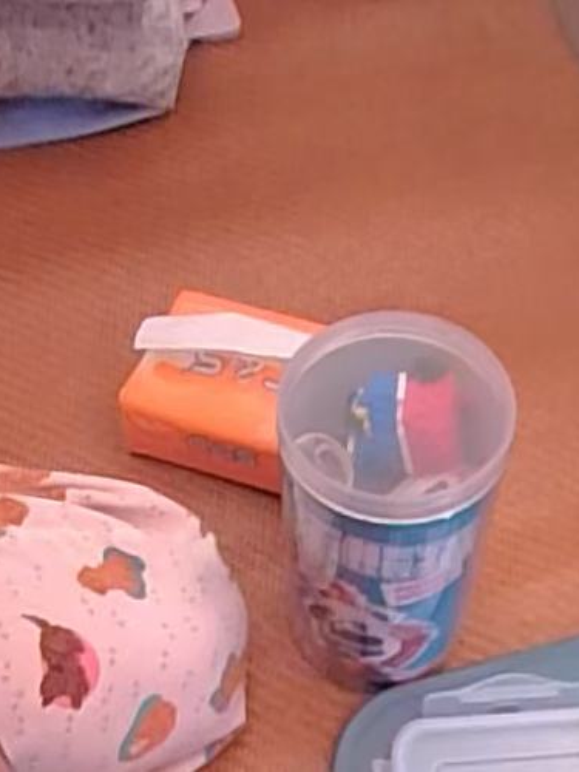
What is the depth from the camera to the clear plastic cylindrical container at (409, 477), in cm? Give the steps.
Opposite edges: (390, 310), (390, 686)
Actual size parallel to the image plane ≈ 18.1 cm
Apparent size = 686 - 310 = 376 px
Focal length ≈ 1070 px
Depth = focal length × actual size / apparent size = 1070 × 18.1 / 376 = 51.5 cm
